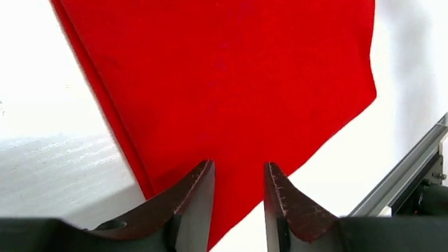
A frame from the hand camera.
Along the approach direction, how far must the gripper still advance to reach the red cloth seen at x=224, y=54?
0.075 m.
Which way, and how far, should the hand shift sideways to be centered on the red cloth?
Left: 0.010 m.
